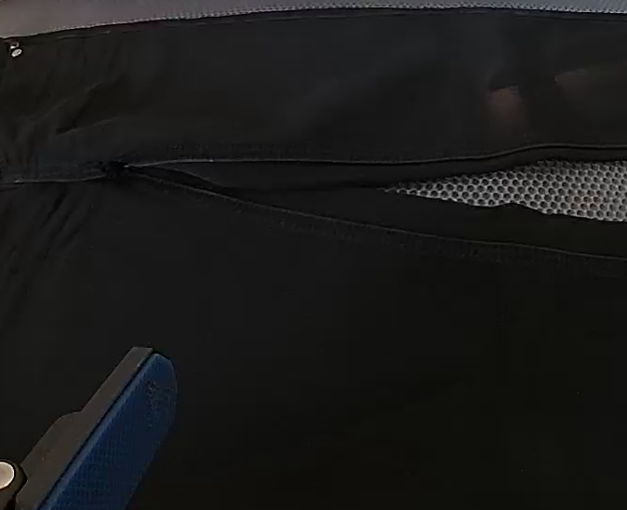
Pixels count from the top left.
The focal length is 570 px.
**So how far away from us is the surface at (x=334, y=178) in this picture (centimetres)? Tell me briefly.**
The estimated depth of the surface at (x=334, y=178) from the camera is 34.0 cm.

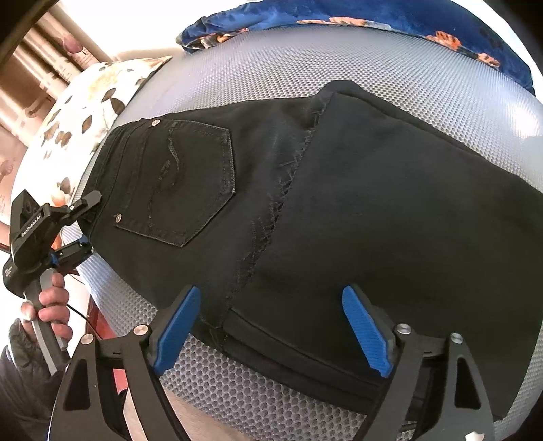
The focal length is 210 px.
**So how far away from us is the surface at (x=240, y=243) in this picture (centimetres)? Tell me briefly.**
The estimated depth of the surface at (x=240, y=243) from the camera is 14.6 cm.

